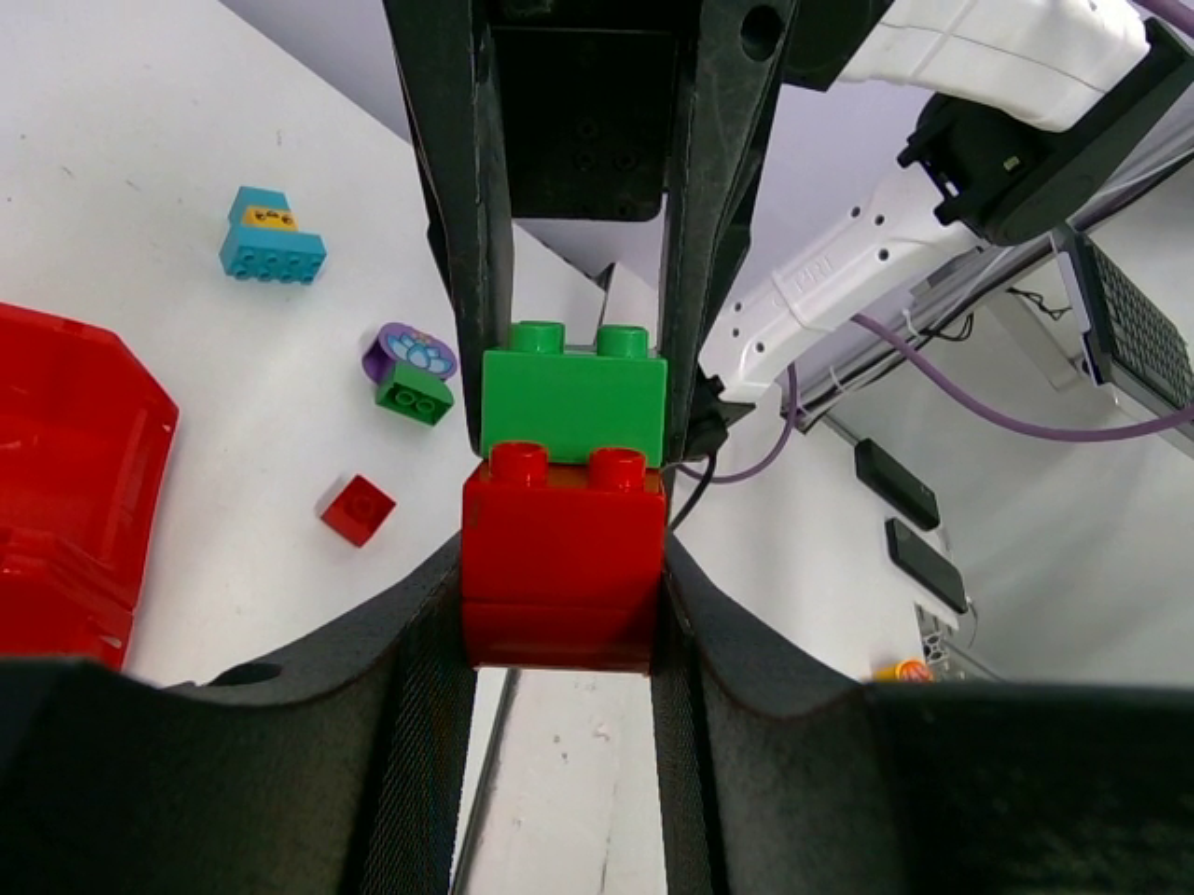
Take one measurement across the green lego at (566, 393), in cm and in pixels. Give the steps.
True size: about 3.1 cm
Edges: (484, 389), (665, 398)
Apparent size = sqrt((665 - 484)^2 + (398 - 389)^2) = 181 px
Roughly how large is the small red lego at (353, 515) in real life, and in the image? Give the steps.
True size: about 3.7 cm
Edges: (339, 534), (376, 487)
Apparent size = sqrt((376 - 339)^2 + (534 - 487)^2) = 60 px
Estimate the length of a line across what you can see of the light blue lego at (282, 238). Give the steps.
True size: about 6.3 cm
Edges: (229, 230), (323, 245)
Apparent size = sqrt((323 - 229)^2 + (245 - 230)^2) = 95 px
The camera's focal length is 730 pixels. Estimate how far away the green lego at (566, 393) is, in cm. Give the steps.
Distance from the camera = focal length * true size / apparent size = 730 * 3.1 / 181 = 12.5 cm
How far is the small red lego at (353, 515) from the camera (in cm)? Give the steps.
Distance from the camera = focal length * true size / apparent size = 730 * 3.7 / 60 = 45.0 cm
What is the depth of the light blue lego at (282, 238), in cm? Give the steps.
Distance from the camera = focal length * true size / apparent size = 730 * 6.3 / 95 = 48.4 cm
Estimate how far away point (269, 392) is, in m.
0.482
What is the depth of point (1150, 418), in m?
0.659
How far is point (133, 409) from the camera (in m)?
0.379
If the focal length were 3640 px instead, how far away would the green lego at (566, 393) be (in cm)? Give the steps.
Distance from the camera = focal length * true size / apparent size = 3640 * 3.1 / 181 = 62.3 cm
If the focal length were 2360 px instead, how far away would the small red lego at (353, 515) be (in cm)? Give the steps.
Distance from the camera = focal length * true size / apparent size = 2360 * 3.7 / 60 = 145.5 cm
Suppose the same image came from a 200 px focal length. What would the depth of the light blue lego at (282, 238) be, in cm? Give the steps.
Distance from the camera = focal length * true size / apparent size = 200 * 6.3 / 95 = 13.3 cm
